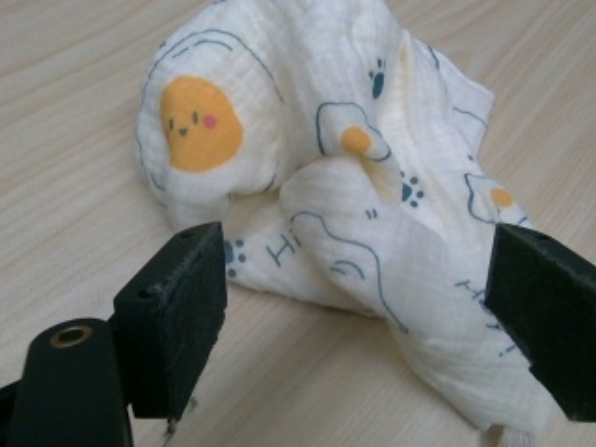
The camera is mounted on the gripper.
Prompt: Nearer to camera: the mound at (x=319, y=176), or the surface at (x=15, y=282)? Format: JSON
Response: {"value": "mound at (x=319, y=176)"}

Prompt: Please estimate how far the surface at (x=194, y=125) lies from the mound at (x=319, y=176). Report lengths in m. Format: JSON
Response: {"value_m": 0.046}

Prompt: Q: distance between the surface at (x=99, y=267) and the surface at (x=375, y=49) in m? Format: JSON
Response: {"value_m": 0.134}

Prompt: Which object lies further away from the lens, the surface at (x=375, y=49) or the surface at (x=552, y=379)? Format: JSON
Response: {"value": "surface at (x=375, y=49)"}

